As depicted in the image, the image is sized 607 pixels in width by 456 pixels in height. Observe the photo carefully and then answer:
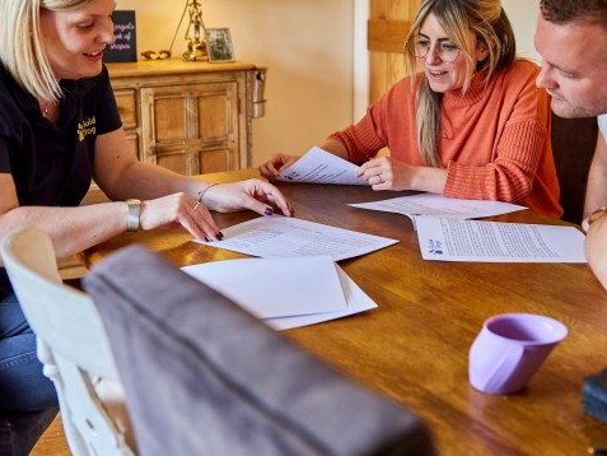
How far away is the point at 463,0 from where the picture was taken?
1.91 m

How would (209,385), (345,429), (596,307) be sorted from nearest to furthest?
(345,429)
(209,385)
(596,307)

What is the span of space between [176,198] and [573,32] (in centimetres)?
76

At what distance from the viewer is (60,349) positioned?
2.70 ft

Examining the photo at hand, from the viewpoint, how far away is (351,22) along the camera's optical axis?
15.0 feet

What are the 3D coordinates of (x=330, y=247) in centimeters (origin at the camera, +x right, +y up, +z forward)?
(5, -3, 140)

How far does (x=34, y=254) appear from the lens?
915mm

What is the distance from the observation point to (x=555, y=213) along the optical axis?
197cm

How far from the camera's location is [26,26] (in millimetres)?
1438

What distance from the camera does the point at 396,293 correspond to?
119 centimetres

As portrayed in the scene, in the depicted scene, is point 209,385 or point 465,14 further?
point 465,14

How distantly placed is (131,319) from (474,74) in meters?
1.61

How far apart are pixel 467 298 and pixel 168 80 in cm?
252

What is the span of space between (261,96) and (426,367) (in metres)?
3.09

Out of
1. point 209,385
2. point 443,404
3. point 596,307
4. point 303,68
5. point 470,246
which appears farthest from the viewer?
point 303,68

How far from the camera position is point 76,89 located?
5.36ft

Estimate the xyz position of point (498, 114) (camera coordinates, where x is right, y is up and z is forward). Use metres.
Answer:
(0.49, 0.28, 1.99)

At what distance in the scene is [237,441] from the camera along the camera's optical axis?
46cm

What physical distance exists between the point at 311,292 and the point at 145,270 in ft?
1.96

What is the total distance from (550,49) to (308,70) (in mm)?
3162

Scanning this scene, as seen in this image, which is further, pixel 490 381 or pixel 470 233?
pixel 470 233

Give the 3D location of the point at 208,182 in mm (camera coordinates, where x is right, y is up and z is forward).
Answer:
(-215, 103, 1804)

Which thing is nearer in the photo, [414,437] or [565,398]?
[414,437]
